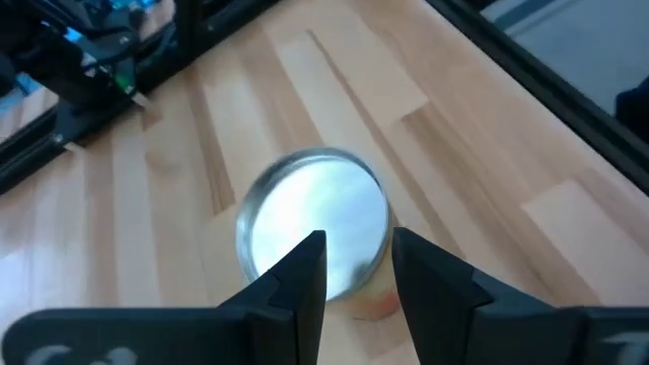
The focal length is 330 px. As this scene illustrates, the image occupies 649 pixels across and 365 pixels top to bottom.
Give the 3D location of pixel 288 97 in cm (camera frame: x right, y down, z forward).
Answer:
(-3.6, -8.0, 29.9)

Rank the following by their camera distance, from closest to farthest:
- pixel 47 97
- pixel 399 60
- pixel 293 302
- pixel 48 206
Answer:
pixel 293 302 → pixel 399 60 → pixel 48 206 → pixel 47 97

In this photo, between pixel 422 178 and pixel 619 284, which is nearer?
pixel 619 284

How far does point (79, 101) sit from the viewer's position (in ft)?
1.235

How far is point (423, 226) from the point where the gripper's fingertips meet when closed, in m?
0.112

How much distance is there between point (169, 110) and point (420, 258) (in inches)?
13.99

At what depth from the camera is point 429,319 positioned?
0.077 m

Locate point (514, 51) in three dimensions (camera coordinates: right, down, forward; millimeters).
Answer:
(133, -96, 232)

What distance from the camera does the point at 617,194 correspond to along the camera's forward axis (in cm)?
17.7

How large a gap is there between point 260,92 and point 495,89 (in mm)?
204

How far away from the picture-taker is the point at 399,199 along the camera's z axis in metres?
0.222

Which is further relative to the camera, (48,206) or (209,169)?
(48,206)

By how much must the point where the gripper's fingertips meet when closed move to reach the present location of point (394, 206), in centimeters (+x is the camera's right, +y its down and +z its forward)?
(3.5, -0.5, 11.2)

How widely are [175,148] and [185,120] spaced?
0.112ft

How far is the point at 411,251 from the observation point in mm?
87

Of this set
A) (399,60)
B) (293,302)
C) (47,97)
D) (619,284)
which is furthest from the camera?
(47,97)

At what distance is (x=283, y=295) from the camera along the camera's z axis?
63 millimetres

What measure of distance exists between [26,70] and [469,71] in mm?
422

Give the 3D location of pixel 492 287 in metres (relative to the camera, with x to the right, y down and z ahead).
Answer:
(0.033, 0.021, 0.066)

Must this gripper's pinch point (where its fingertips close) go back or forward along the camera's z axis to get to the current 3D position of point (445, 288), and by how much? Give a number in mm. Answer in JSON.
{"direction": "back", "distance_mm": 42}

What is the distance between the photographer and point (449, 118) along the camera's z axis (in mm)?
232

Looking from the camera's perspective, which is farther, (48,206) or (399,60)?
(48,206)

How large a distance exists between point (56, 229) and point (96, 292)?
0.115m

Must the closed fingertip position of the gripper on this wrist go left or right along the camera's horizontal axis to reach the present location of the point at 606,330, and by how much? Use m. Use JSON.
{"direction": "right", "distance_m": 0.020}

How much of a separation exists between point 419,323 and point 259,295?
4.3 centimetres

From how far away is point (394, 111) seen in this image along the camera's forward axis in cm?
25.1

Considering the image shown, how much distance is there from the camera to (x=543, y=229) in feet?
0.602
